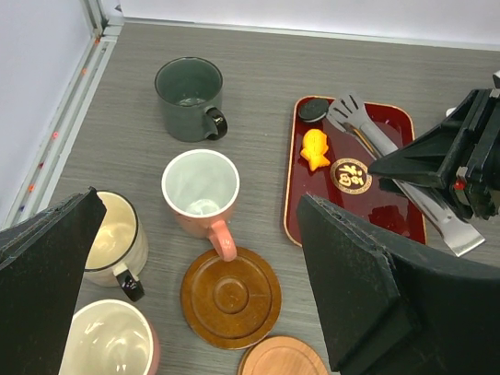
Prompt: In a copy of this image mirrored top-to-bottom, is the pink mug near (200, 179) to the left or right of the cream mug near (108, 268)?
Response: Right

Prompt: With a horizontal ruler's zero at the left edge of the photo, which has the smaller reading, the dark mug near (188, 84) or the cream mug near (108, 268)?
Response: The cream mug

